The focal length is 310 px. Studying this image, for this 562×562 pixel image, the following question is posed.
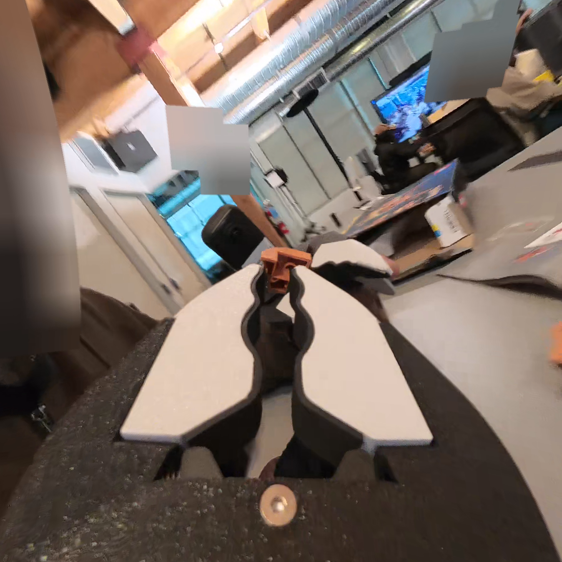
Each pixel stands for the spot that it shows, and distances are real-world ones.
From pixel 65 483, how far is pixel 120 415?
0.014 meters

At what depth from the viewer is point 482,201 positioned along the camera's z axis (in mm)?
572

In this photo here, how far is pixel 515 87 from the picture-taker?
1898 mm

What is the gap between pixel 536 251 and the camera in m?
0.308

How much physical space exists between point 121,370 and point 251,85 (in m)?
5.194

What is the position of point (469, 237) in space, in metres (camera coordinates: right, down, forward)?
(0.269, -0.061, 0.448)

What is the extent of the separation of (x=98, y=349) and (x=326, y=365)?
11.91 inches

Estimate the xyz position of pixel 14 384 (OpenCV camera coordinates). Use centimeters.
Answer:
(-18.0, 7.1, 20.6)

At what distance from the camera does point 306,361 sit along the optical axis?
81mm

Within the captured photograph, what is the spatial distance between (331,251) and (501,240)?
273 mm

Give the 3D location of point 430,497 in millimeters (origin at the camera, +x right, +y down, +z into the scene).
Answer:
(26, 38, 54)

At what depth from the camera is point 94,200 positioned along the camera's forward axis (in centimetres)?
310.0

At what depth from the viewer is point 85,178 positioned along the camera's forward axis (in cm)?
321.3

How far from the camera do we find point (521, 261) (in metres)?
0.308

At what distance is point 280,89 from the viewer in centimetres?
492.7

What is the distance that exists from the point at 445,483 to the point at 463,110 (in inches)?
93.41

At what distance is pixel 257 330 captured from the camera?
0.106 m
